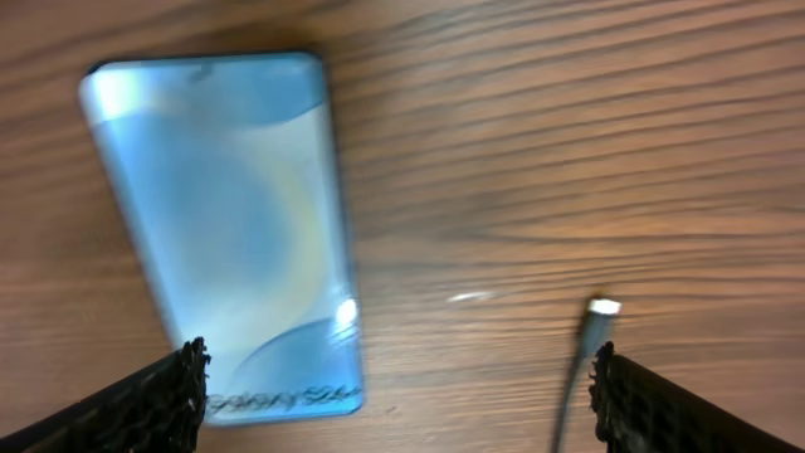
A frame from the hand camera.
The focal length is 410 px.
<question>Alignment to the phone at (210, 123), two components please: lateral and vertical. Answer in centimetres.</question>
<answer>Approximately 6.2 cm to the left and 4.4 cm up.</answer>
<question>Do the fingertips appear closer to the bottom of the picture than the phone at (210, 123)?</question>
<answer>Yes.</answer>
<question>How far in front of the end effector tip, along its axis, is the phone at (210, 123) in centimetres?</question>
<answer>6.4 cm.</answer>
